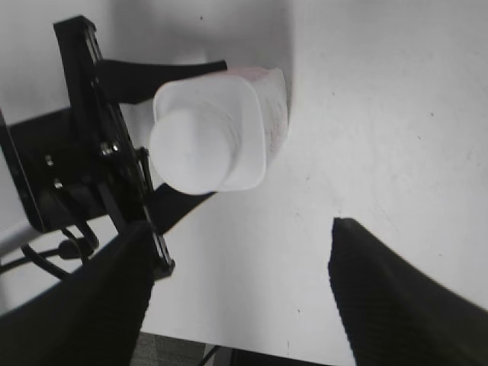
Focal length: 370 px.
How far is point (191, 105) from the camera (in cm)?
16.3
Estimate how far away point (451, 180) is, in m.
0.247
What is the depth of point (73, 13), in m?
0.290
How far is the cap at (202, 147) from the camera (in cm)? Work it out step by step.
True size ≈ 3.8 cm
Edge pixels: (152, 160), (236, 139)
Size in pixels = sqrt((236 - 152)^2 + (160 - 139)^2) = 87 px
Depth = focal length * true size / size in pixels = 370 * 3.8 / 87 = 16.2 cm
